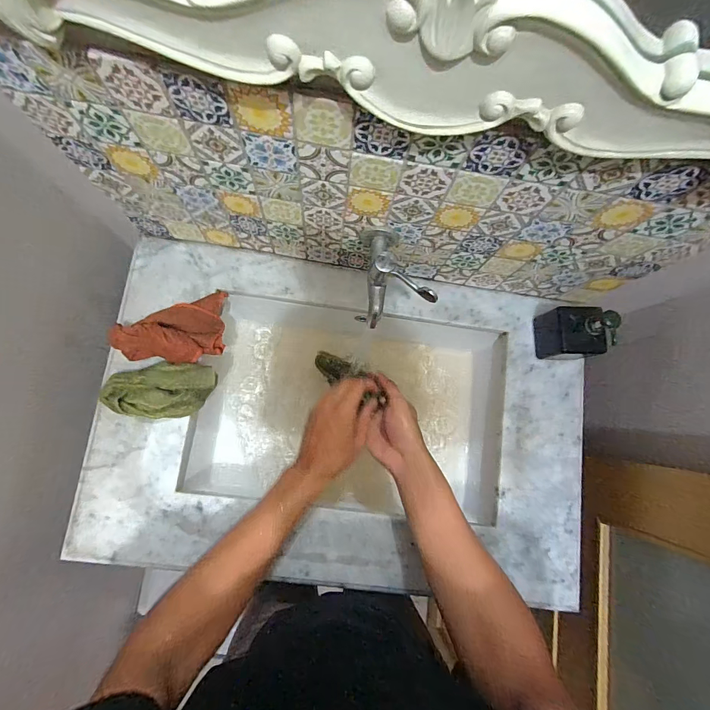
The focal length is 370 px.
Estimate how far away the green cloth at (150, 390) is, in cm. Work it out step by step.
Endpoints: (100, 390), (214, 390)
Real size: about 15.4 cm
Apparent size = 214 - 100 = 114 px
Depth = focal length * real size / apparent size = 370 * 15.4 / 114 = 50.0 cm
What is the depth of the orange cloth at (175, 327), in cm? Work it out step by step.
Endpoints: (109, 340), (225, 302)
Real size: about 16.8 cm
Apparent size = sqrt((225 - 109)^2 + (340 - 302)^2) = 122 px
Depth = focal length * real size / apparent size = 370 * 16.8 / 122 = 51.0 cm
